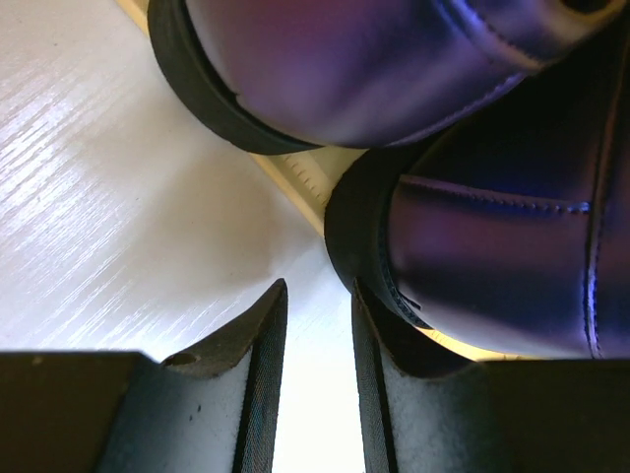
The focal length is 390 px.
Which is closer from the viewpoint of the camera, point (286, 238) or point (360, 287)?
point (360, 287)

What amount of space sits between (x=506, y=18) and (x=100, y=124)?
0.117 m

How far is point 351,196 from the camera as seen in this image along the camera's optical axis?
5.77 inches

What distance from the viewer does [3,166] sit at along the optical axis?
111 mm

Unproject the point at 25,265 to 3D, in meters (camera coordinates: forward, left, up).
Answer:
(0.118, 0.092, -0.009)

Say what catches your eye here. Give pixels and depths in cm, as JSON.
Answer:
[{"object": "purple shoes", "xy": [373, 69], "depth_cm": 6.4}]

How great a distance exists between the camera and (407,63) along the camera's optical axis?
0.197 feet

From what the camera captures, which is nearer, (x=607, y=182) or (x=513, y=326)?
(x=607, y=182)

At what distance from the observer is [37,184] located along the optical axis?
0.116 m

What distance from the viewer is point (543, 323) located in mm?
98

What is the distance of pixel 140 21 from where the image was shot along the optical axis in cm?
11.8

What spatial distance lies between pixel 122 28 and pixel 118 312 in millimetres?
93

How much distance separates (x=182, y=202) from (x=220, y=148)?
0.077 ft

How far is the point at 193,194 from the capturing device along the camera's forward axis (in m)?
0.137

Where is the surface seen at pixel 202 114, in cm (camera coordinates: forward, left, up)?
(12.0, 3.7, 3.8)

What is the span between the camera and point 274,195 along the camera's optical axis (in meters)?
0.151

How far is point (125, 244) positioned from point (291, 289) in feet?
0.216

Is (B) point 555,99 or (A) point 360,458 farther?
(A) point 360,458
